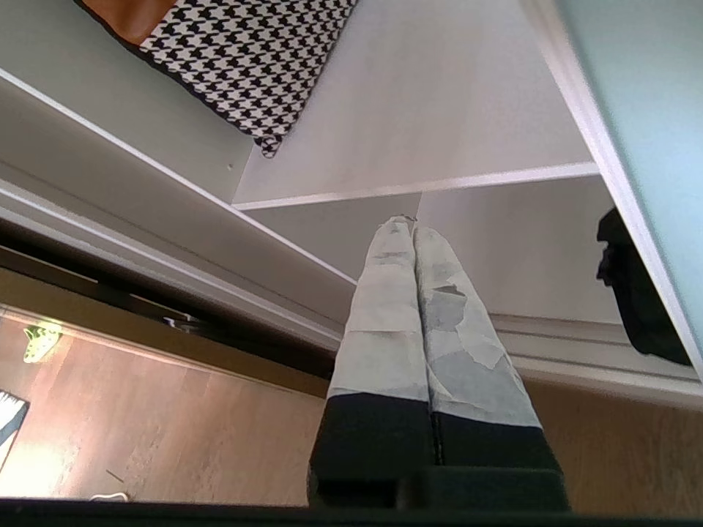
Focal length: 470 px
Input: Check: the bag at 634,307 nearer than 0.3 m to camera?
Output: Nope
